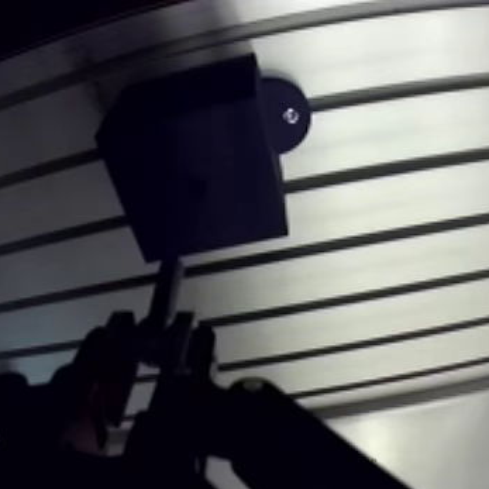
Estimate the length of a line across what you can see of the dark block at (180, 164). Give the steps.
True span ≈ 7.4 cm
Endpoints: (113, 179), (270, 144)
Apparent span = sqrt((270 - 113)^2 + (179 - 144)^2) = 161 px
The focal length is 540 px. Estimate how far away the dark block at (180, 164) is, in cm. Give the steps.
Distance = focal length * true span / apparent span = 540 * 7.4 / 161 = 24.8 cm
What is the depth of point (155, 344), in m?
0.175
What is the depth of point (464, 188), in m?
0.325
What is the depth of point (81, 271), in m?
0.366
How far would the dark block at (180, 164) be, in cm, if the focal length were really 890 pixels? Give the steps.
Distance = focal length * true span / apparent span = 890 * 7.4 / 161 = 40.9 cm
